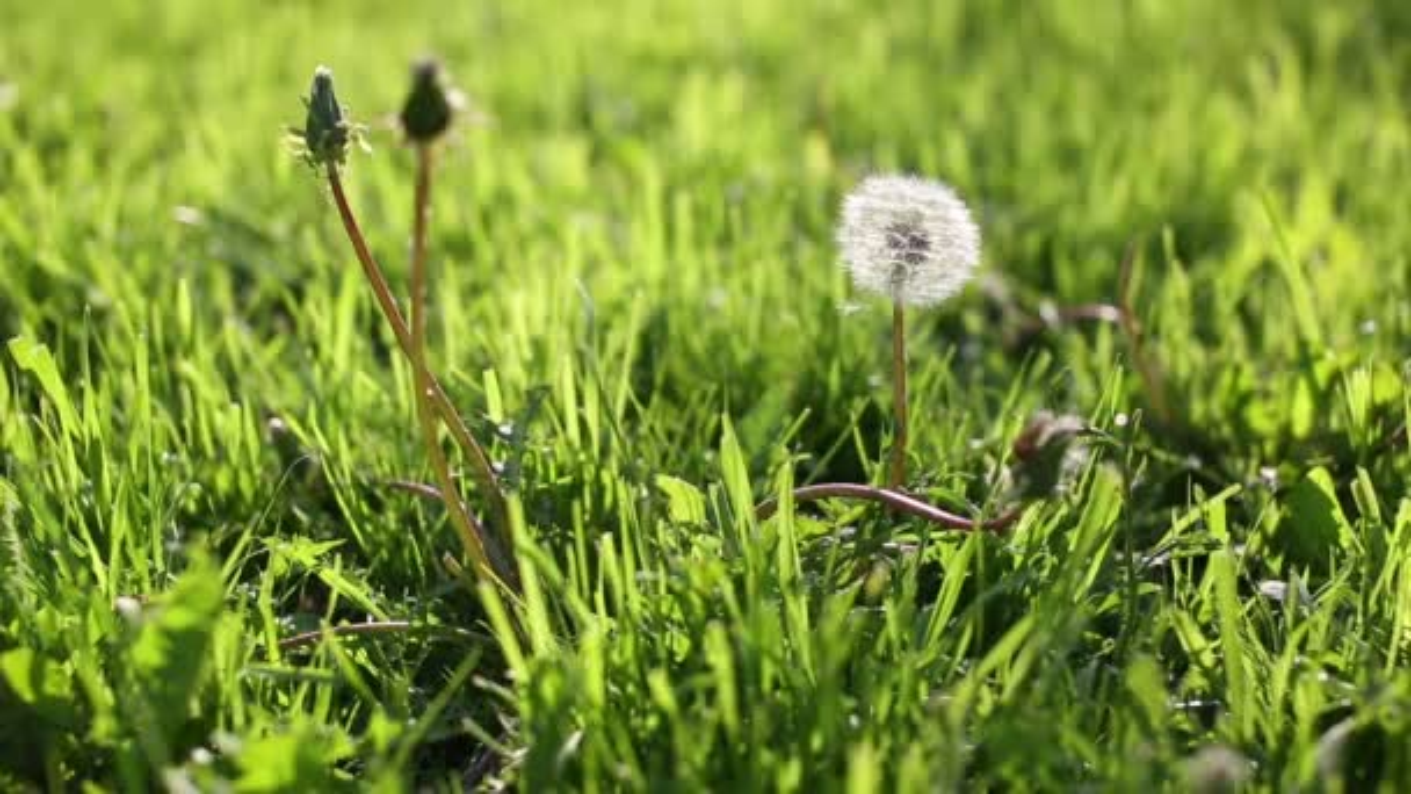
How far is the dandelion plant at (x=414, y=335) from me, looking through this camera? The camera is separated from the dandelion plant at (x=414, y=335) by 68.6 centimetres.
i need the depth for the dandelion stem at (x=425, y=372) The camera sees the dandelion stem at (x=425, y=372) at a depth of 68.8 centimetres.
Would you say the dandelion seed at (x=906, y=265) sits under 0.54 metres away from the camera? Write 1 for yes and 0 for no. 0
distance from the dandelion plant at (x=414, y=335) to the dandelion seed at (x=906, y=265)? Straight-line distance, the dandelion plant at (x=414, y=335) to the dandelion seed at (x=906, y=265): 15.3 centimetres.
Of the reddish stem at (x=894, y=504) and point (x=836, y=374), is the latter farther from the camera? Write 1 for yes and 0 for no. 1
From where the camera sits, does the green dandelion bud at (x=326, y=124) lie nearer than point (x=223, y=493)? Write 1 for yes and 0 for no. 1
